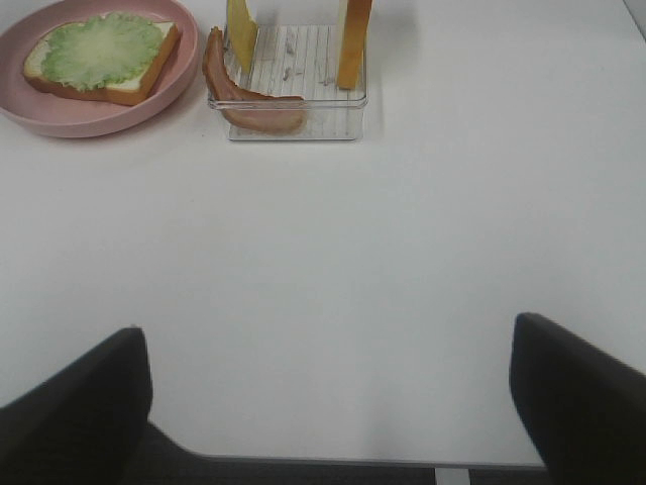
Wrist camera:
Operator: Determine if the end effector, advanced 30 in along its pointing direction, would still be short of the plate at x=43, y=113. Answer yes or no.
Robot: No.
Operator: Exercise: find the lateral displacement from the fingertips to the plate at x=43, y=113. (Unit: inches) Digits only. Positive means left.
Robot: 9.7
